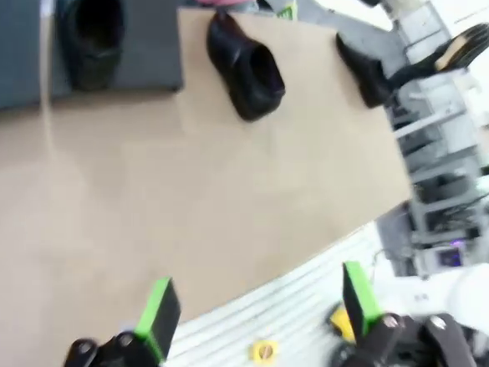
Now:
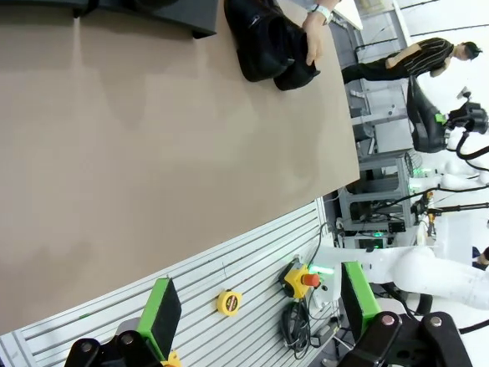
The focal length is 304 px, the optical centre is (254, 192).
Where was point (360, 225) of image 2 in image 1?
[436, 235]
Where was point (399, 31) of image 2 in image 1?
[440, 21]
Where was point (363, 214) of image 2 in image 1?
[438, 223]
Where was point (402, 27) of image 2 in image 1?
[441, 17]
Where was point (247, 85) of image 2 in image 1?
[245, 127]
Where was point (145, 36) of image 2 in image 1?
[117, 105]
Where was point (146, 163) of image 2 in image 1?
[132, 232]
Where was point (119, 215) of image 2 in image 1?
[110, 285]
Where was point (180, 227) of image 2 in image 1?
[176, 291]
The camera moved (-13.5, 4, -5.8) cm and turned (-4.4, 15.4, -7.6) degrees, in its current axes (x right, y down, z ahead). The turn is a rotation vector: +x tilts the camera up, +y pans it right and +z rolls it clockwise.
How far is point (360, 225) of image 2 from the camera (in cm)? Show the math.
Match in image 1: (436, 235)
Lens distortion: too large to triangulate
Depth by eye ≈ 286.0 cm
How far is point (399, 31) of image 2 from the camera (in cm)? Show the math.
Match in image 1: (440, 21)
Lens distortion: too large to triangulate
Depth by eye ≈ 331.9 cm
